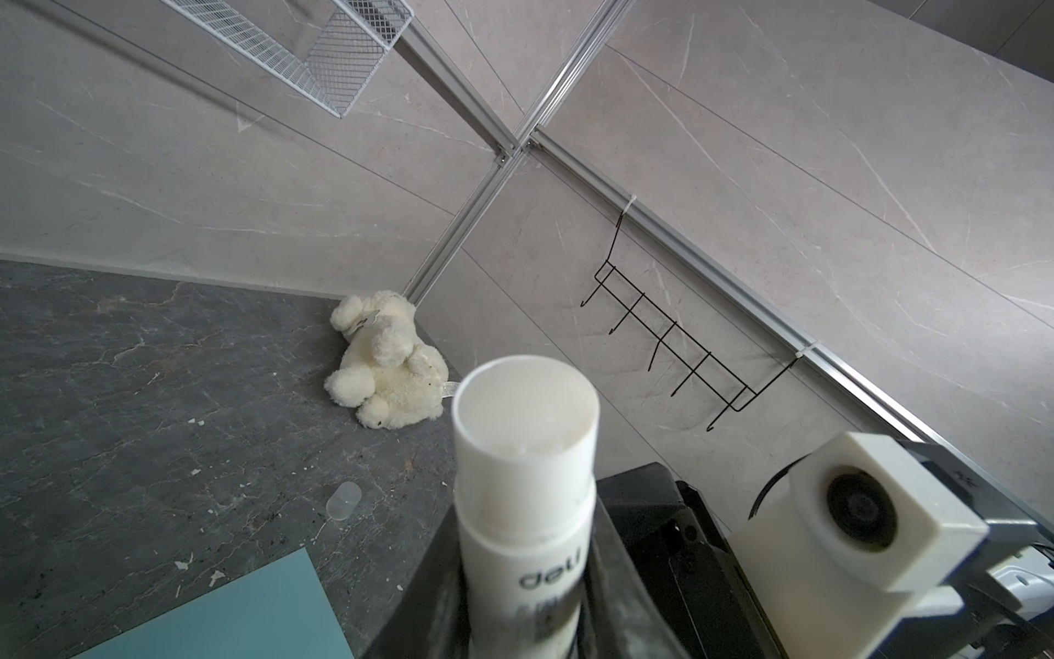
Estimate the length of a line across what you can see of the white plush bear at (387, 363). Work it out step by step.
Real span ~ 20.3 cm
Edges: (382, 426), (394, 292)
Span in pixels = sqrt((394 - 382)**2 + (426 - 292)**2) = 135 px
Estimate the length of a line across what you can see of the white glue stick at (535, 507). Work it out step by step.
Real span ~ 2.2 cm
Edges: (455, 507), (593, 507)
Span in pixels = 593 - 455 = 138 px
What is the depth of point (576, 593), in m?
0.068
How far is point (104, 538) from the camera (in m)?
0.257
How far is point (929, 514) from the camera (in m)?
0.095
